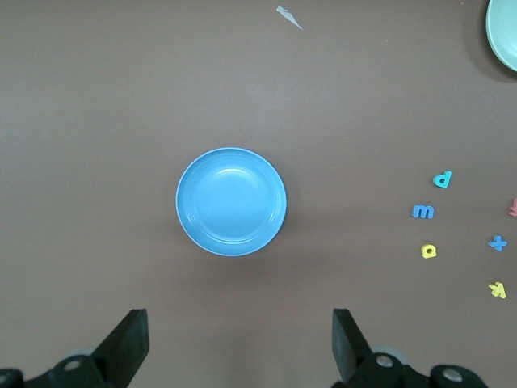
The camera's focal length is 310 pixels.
So is the round mid-blue glossy plate at pixel (230, 194) left of the fingers, or right of them?
Answer: left
In the camera's picture, would you move the gripper up or down to point at the round mid-blue glossy plate at pixel (230, 194)?
Answer: up
How far should the end effector advance along its axis to be level with the round mid-blue glossy plate at pixel (230, 194) (millimetres)?
Answer: 418 mm
